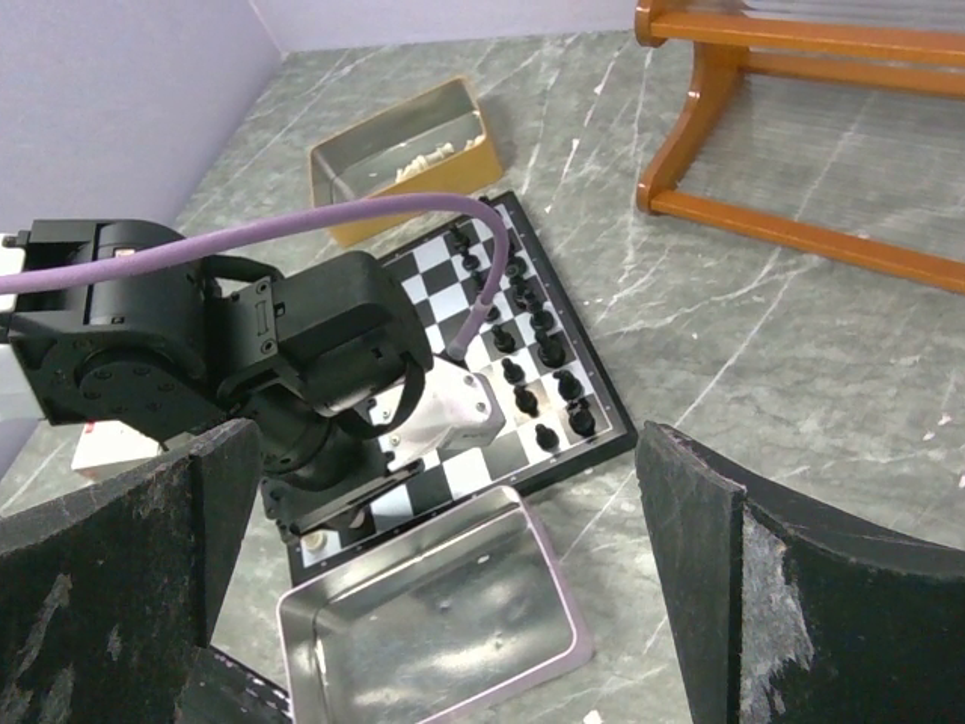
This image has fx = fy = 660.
The metal tray at pixel (439, 625) is to the right of the end effector, true? No
In which lateral direction, left or right, does the board at pixel (514, 463) sit relative to the gripper? Tell me briefly. That's right.
How far does the hand need to go straight ahead to be even with the board at pixel (514, 463), in metres? Tell me briefly. I'd say 0.169 m.
How far does the TCP still need to travel forward to reach the level of the metal tray at pixel (439, 625), in metres? Tell me briefly. Estimated 0.070 m.
